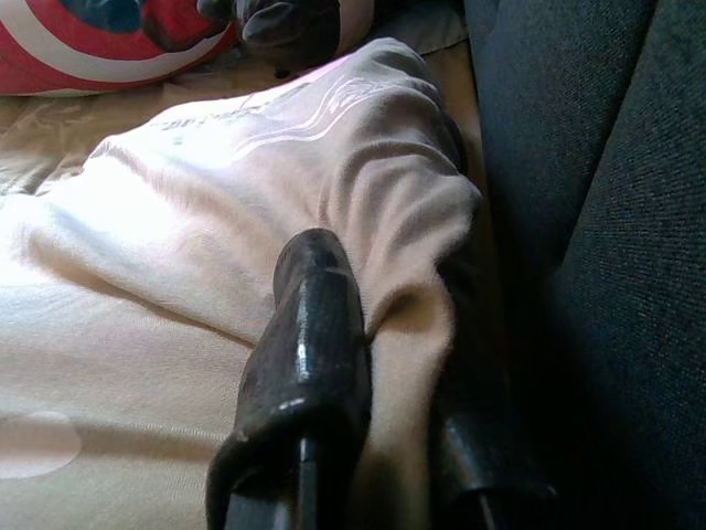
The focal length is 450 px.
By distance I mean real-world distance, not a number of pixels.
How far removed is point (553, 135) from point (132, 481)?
8.48 inches

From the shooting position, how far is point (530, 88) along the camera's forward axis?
0.251 m

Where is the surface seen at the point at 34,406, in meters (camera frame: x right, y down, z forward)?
(-0.070, 0.032, 0.096)

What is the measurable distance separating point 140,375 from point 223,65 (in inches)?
28.00

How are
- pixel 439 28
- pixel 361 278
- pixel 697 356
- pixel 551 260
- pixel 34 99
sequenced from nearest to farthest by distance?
1. pixel 361 278
2. pixel 697 356
3. pixel 551 260
4. pixel 439 28
5. pixel 34 99

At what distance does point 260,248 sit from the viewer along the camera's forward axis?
0.116m

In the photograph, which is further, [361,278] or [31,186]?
[31,186]

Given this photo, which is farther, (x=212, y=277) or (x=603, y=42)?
(x=603, y=42)

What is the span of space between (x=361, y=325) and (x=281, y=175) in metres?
0.083

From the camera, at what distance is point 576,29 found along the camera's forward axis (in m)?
0.176

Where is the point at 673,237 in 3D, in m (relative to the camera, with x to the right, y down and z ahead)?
(0.082, -0.005, 0.112)

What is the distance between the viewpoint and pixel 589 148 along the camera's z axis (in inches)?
6.73

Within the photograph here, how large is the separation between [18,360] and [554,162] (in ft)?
0.723

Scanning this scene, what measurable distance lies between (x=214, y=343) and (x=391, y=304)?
52 mm

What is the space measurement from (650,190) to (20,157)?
0.864 m

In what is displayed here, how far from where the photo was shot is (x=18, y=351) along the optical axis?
0.108 meters

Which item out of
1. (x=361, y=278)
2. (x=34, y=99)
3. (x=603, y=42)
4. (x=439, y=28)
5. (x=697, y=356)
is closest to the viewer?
(x=361, y=278)

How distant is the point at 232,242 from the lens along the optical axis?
0.121 meters

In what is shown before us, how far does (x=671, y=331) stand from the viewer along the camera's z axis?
116 millimetres

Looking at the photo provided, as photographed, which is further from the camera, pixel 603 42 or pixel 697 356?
pixel 603 42

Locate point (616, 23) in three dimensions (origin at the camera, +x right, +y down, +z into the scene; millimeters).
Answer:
(86, -77, 143)

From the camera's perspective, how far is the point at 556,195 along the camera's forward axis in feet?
0.702

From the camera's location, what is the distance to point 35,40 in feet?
2.106
